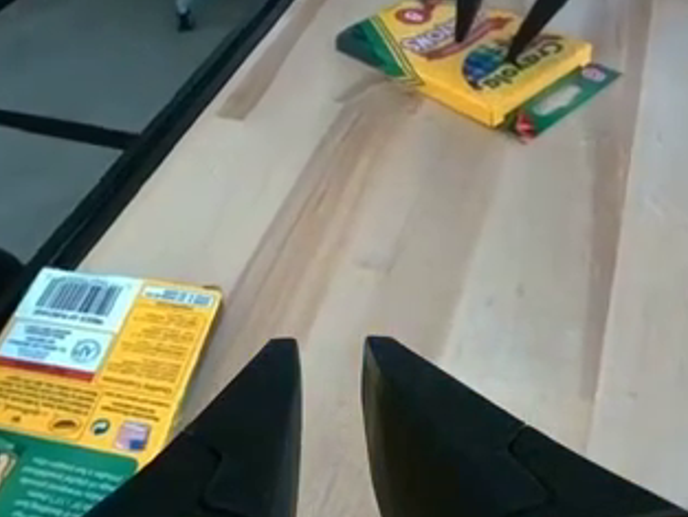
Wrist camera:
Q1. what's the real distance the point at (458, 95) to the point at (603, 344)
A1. My estimate is 132 millimetres.

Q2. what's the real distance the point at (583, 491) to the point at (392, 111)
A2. My estimate is 275 millimetres.

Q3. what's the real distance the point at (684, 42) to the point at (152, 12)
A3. My estimate is 1847 millimetres.

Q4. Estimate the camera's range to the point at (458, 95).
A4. 317 millimetres from the camera.

